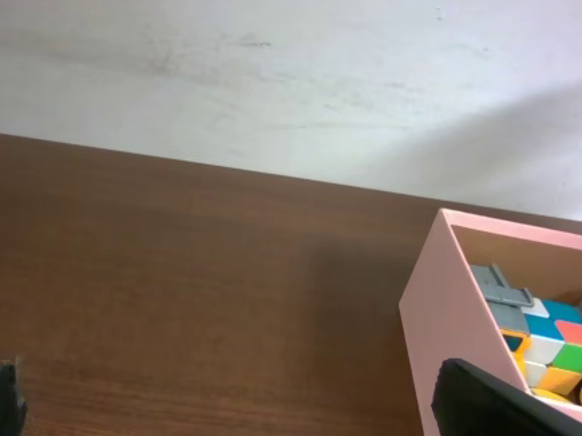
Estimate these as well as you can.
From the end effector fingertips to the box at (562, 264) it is 364 mm.
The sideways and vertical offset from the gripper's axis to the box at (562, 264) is 265 mm to the right and 103 mm down.
